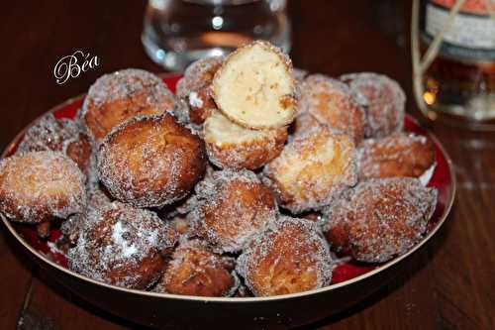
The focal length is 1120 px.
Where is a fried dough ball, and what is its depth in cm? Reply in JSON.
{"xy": [380, 218], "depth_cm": 50.6}
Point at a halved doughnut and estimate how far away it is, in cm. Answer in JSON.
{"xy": [256, 86], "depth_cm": 49.9}
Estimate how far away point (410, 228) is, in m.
0.504
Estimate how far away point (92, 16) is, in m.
0.585
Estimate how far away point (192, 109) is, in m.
0.524
